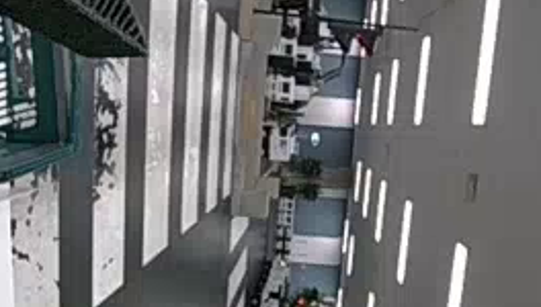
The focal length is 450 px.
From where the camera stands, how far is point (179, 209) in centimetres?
405.4

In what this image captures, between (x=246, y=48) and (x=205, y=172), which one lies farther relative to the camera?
(x=246, y=48)

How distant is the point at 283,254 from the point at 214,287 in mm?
8891

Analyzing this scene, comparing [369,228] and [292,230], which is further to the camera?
[292,230]

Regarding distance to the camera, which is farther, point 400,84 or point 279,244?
point 279,244

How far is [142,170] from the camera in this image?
3.14m

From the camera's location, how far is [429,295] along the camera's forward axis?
491.7 cm

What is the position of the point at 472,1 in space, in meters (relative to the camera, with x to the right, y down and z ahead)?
(2.118, -1.603, 4.577)

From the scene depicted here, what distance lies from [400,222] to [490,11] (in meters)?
3.77

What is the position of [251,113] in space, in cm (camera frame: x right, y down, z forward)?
(-28.9, -62.8, 724.1)

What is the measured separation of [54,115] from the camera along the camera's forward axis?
1.587 ft

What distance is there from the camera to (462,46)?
476.4 centimetres

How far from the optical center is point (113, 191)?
8.958 ft

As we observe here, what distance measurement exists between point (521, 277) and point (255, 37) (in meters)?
4.92

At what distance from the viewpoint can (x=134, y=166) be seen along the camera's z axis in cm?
300.6

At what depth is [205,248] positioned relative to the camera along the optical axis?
5.18 metres

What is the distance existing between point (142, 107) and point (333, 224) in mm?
12123

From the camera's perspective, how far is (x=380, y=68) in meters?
10.32

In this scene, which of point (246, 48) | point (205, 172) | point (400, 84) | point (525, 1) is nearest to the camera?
point (525, 1)

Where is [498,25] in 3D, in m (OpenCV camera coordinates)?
(2.012, -1.131, 3.805)

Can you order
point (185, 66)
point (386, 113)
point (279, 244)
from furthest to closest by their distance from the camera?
1. point (279, 244)
2. point (386, 113)
3. point (185, 66)

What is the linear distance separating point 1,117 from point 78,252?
6.772ft

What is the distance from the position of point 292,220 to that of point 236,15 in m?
9.47
